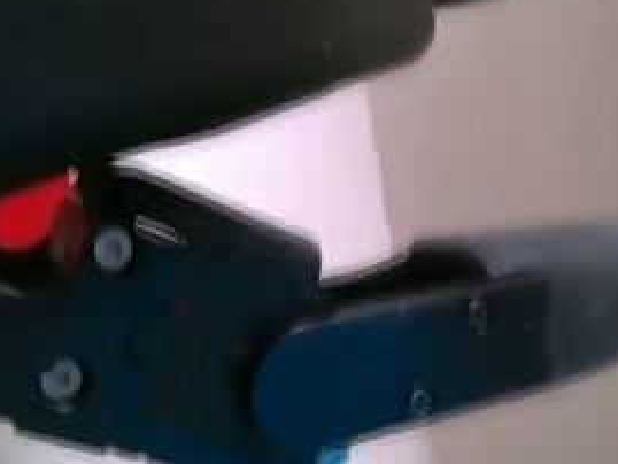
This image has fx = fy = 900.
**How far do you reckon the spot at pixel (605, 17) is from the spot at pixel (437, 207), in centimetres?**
12.2 cm

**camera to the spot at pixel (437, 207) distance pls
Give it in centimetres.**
45.7 cm.

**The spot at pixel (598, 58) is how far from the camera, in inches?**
Somewhere near 16.6 in.

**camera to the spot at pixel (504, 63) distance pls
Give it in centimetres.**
It's roughly 43.8 cm from the lens.

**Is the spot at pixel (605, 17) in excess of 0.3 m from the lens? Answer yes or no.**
yes

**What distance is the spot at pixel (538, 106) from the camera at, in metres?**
Approximately 0.436 m.

